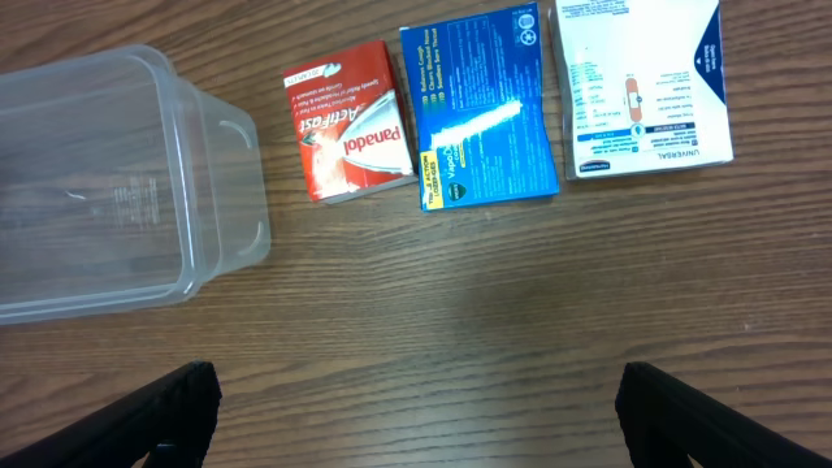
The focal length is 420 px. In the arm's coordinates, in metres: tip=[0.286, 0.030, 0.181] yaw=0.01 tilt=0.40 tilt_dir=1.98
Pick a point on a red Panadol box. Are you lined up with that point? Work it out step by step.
Red Panadol box: pixel (349, 124)
Spot straight below the gripper: (460, 266)
Gap right in the picture ~ -0.069 m
Gap up in the picture ~ 0.092 m
Picture right, in the arm's axes = (cos(yaw), sin(yaw)) = (cos(0.01), sin(0.01)) = (1.000, 0.010)
Picture up, in the arm's axes = (-sin(yaw), cos(yaw)) = (-0.010, 1.000)
Move = gap right * picture right + gap up * picture up = -0.069 * (1.000, 0.010) + 0.092 * (-0.010, 1.000) = (-0.070, 0.091) m
Goal = tip + move = (0.286, 0.030) + (-0.070, 0.091) = (0.216, 0.121) m
Distance to move = sqrt((-0.070)**2 + 0.091**2) = 0.115 m
Lined up (within 0.02 m)? 0.115 >= 0.02, so no
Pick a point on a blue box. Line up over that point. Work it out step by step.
Blue box: pixel (475, 107)
Spot straight below the gripper: (460, 266)
Gap right in the picture ~ 0.009 m
Gap up in the picture ~ 0.099 m
Picture right, in the arm's axes = (cos(yaw), sin(yaw)) = (cos(0.01), sin(0.01)) = (1.000, 0.010)
Picture up, in the arm's axes = (-sin(yaw), cos(yaw)) = (-0.010, 1.000)
Move = gap right * picture right + gap up * picture up = 0.009 * (1.000, 0.010) + 0.099 * (-0.010, 1.000) = (0.008, 0.099) m
Goal = tip + move = (0.286, 0.030) + (0.008, 0.099) = (0.294, 0.129) m
Distance to move = sqrt(0.008**2 + 0.099**2) = 0.099 m
Lined up before moving (within 0.02 m)? 0.099 >= 0.02, so no
